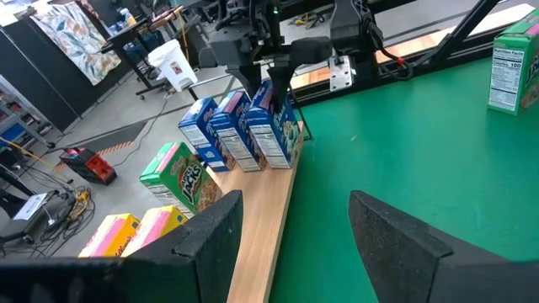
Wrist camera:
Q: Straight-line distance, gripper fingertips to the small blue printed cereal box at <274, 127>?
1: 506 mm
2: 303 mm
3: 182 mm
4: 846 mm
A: 2: 303 mm
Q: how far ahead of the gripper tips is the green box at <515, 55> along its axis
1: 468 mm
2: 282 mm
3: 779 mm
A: 2: 282 mm
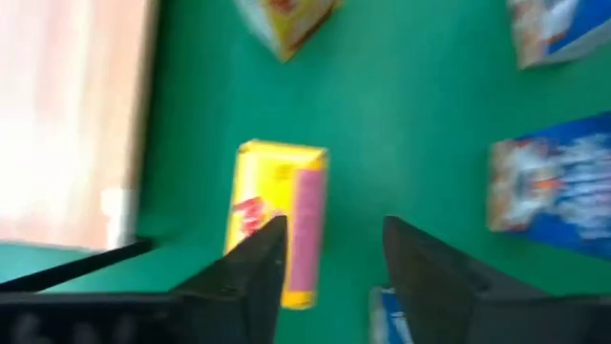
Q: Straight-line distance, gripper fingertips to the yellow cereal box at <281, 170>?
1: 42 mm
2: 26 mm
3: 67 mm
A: 1: 42 mm
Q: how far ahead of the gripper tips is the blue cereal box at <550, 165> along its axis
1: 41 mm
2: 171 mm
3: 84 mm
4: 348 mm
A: 3: 84 mm
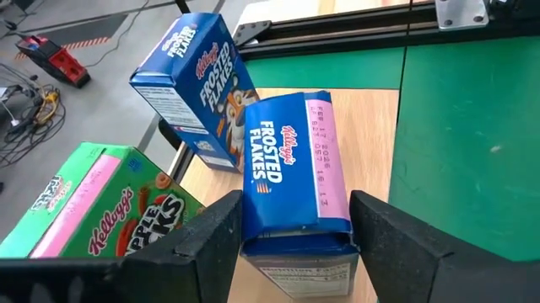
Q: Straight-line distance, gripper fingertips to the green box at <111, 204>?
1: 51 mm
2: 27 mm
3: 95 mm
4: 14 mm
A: 3: 95 mm
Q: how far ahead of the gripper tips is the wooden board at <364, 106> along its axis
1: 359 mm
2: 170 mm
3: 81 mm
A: 2: 170 mm
